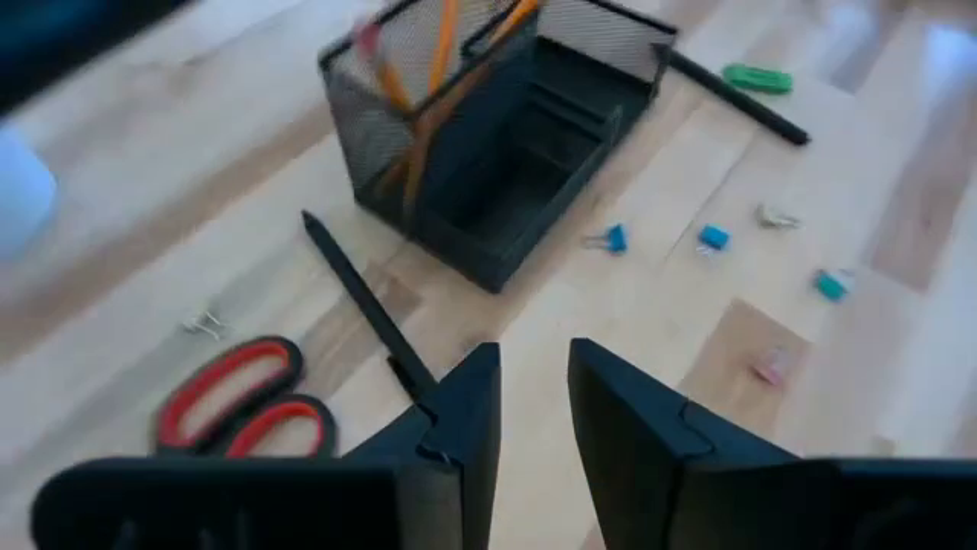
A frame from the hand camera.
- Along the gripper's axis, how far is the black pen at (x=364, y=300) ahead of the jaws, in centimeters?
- Around 14.5cm to go.
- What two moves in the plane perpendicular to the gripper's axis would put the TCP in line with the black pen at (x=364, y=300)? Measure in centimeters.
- It's 7.8cm to the left and 4.4cm down.
